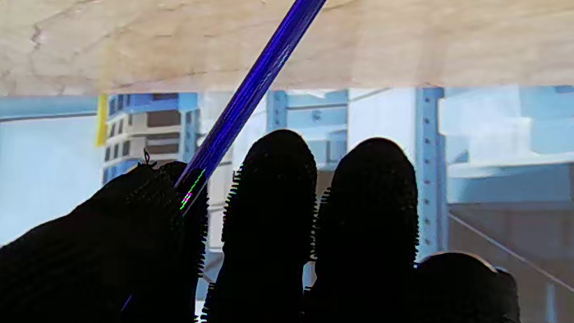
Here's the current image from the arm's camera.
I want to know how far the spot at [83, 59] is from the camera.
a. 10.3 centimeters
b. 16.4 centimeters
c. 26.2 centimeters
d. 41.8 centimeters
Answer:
d
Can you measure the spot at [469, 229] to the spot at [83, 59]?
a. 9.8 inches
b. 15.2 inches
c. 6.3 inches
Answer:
b
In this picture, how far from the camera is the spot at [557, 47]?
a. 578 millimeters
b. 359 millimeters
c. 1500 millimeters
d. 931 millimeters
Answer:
b
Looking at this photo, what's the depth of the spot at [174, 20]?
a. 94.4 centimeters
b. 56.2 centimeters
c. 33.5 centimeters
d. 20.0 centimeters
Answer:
c
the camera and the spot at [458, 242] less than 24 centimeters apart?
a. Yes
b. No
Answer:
b
